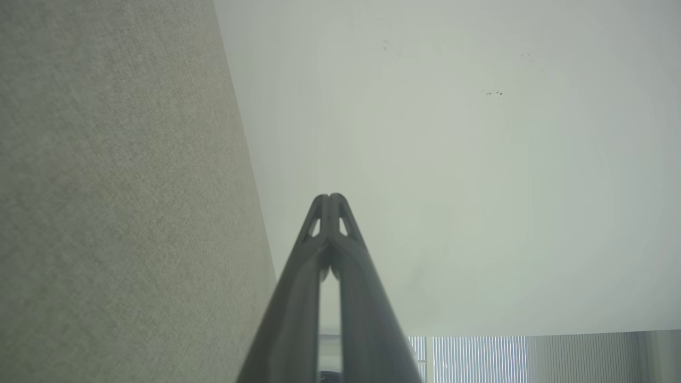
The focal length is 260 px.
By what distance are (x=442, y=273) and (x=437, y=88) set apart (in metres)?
0.680

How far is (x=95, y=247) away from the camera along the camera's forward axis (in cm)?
14.6

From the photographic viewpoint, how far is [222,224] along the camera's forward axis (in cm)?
30.1

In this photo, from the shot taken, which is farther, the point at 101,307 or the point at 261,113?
the point at 261,113

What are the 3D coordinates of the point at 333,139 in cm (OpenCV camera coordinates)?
(-1.3, -10.7, 64.0)

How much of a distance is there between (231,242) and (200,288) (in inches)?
3.12

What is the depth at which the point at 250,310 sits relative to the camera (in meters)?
0.390

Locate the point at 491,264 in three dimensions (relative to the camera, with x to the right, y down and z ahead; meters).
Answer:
(0.537, 0.287, 0.901)

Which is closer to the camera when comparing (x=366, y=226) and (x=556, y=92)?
(x=556, y=92)

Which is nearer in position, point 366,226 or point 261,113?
point 261,113

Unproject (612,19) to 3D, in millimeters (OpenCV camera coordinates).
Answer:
(553, -331, 482)

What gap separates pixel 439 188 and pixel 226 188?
587 millimetres

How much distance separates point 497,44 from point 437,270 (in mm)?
733

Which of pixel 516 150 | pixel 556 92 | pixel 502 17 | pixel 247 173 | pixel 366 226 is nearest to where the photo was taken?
pixel 247 173

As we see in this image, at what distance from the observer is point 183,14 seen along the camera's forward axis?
229 mm

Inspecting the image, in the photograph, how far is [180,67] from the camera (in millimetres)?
223

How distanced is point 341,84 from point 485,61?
30.7cm

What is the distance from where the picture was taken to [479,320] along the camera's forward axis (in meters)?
1.014

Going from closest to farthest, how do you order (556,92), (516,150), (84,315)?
(84,315) < (556,92) < (516,150)

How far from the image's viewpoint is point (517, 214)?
749 millimetres

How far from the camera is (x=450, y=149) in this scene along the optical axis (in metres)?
0.656

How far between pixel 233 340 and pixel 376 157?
0.493m

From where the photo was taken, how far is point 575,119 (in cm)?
59.1
